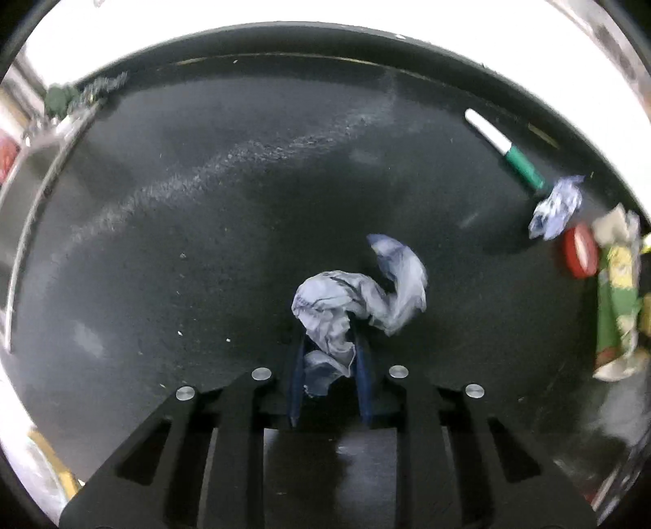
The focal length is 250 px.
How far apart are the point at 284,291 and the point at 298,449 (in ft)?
0.32

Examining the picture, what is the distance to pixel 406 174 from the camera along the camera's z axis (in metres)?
0.18

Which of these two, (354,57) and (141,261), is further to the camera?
(354,57)

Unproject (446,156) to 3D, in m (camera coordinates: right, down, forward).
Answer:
(0.105, -0.095, 0.186)

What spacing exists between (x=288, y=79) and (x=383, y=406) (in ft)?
0.90

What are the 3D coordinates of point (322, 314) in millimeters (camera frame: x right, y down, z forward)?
(-2, 22, 115)

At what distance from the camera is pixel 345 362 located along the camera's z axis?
107 mm

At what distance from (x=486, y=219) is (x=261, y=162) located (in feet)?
0.60

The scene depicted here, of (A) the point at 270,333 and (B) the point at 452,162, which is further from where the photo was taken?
(B) the point at 452,162

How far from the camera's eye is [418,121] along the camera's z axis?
195 mm

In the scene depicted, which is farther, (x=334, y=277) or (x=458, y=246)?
(x=458, y=246)

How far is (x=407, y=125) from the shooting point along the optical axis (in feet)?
0.63

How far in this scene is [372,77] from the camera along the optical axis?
0.683ft

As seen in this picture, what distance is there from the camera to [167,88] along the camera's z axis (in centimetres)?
20.0

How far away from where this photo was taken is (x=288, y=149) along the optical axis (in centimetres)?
17.4

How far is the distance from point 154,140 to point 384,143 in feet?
0.69

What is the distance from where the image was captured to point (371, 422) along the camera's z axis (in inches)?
2.55

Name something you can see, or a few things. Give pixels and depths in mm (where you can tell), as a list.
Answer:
- green wrapper (617, 309)
- black counter (204, 227): 154 mm
- red lid (580, 252)
- crumpled pale blue paper (354, 296): 118 mm
